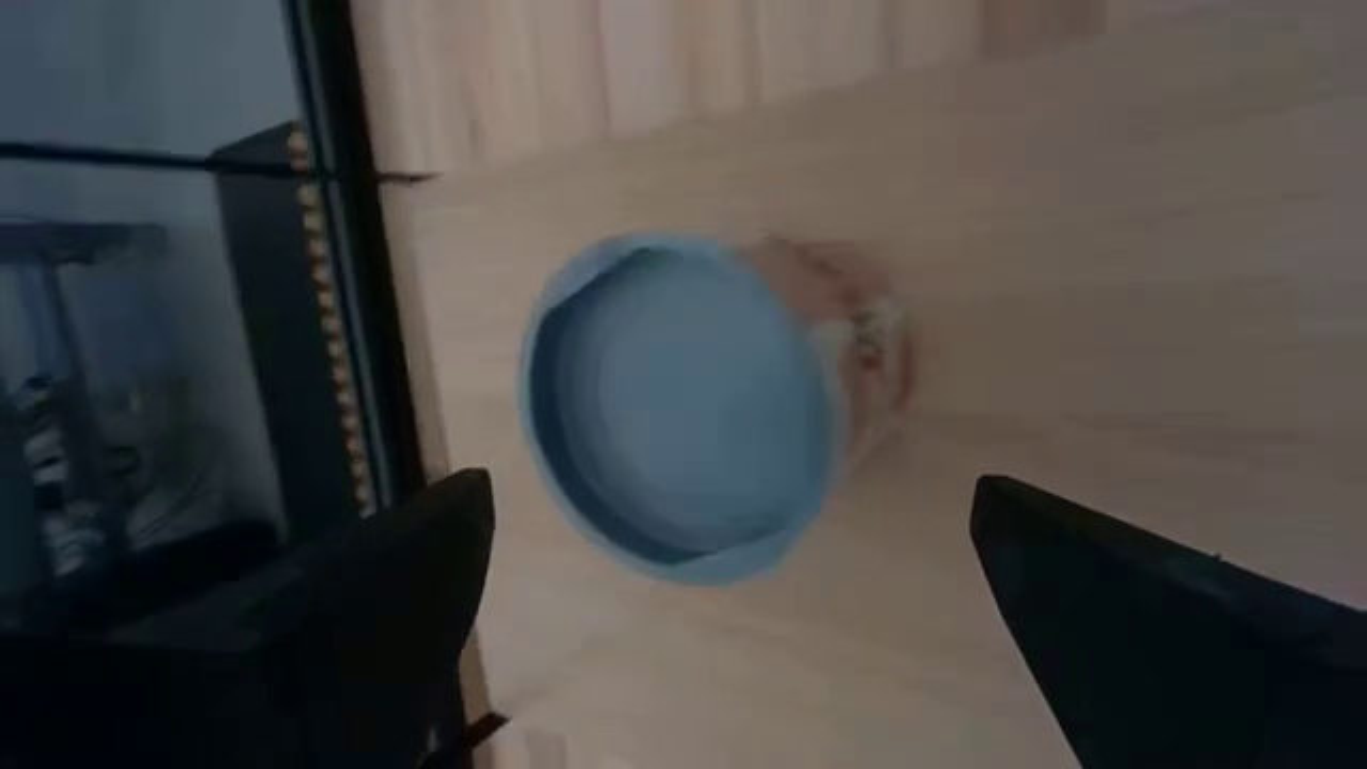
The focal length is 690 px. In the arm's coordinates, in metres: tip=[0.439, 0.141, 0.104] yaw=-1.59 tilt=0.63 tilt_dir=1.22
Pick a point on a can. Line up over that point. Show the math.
Can: at (684, 406)
Where the gripper would land: (774, 499)
Error right in the image ~ -0.016 m
Error up in the image ~ 0.014 m
Image right, in the arm's axes = (cos(yaw), sin(yaw)) = (cos(-1.59), sin(-1.59)) = (-0.019, -1.000)
Image up, in the arm's axes = (-sin(yaw), cos(yaw)) = (1.000, -0.019)
Move = error right * image right + error up * image up = -0.016 * (-0.019, -1.000) + 0.014 * (1.000, -0.019) = (0.014, 0.016) m
Target = tip + move = (0.439, 0.141) + (0.014, 0.016) = (0.453, 0.157) m
Distance to move = sqrt(0.014**2 + 0.016**2) = 0.021 m
Lined up before moving (within 0.02 m)? 0.021 >= 0.02, so no
